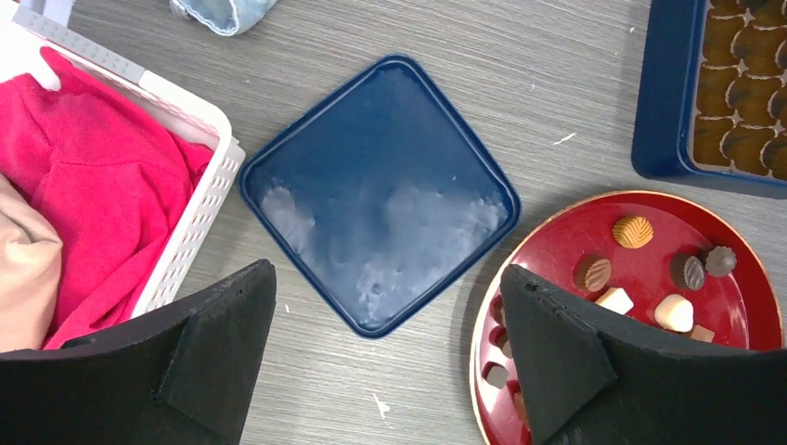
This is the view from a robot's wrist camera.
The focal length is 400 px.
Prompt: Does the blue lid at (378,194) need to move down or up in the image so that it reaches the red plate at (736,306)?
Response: Down

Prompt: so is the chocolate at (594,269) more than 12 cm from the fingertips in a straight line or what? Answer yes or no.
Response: Yes

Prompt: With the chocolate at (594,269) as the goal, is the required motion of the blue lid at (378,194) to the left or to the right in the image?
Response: Right

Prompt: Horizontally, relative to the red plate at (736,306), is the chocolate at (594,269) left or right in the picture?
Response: Left

